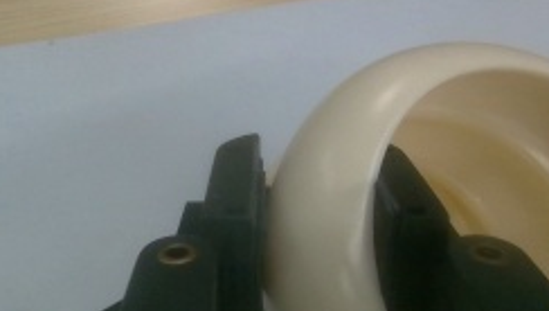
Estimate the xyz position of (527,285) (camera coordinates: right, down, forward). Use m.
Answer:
(0.033, 0.017, 0.064)

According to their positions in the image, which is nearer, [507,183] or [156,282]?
[156,282]

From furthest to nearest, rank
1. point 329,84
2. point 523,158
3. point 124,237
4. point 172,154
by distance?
1. point 329,84
2. point 172,154
3. point 124,237
4. point 523,158

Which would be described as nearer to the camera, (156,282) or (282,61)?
(156,282)

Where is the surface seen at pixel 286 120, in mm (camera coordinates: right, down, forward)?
(7, -20, 272)

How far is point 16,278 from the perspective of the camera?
200 mm

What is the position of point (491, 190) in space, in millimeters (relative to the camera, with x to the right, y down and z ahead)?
(63, 10, 144)

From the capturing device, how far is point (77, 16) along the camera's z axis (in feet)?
1.00

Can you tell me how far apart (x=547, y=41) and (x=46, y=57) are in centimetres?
34.4

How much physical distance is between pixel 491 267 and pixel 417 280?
11 millimetres

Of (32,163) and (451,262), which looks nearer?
(451,262)

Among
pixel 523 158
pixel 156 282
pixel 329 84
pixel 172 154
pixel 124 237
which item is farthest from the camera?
pixel 329 84

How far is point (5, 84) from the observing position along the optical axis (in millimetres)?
242

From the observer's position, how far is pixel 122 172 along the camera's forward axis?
9.22 inches

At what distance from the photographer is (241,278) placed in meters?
0.07

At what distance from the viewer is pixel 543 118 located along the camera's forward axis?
0.11 m

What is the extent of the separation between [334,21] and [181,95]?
0.12 m

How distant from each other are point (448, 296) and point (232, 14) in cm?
26.6

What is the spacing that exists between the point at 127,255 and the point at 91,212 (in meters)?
0.03

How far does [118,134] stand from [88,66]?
0.150ft

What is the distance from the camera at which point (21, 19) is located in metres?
0.29

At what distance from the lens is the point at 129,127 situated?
247mm

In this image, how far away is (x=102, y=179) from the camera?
230 millimetres
